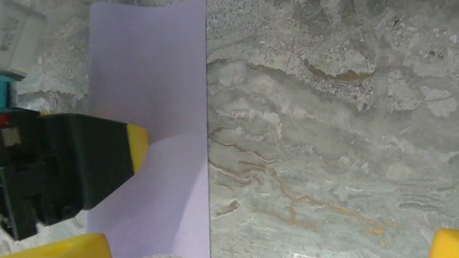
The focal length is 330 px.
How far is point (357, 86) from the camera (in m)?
0.17
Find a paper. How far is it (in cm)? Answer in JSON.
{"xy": [147, 51], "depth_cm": 26.6}
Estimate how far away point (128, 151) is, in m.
0.21
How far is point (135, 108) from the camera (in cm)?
27.9
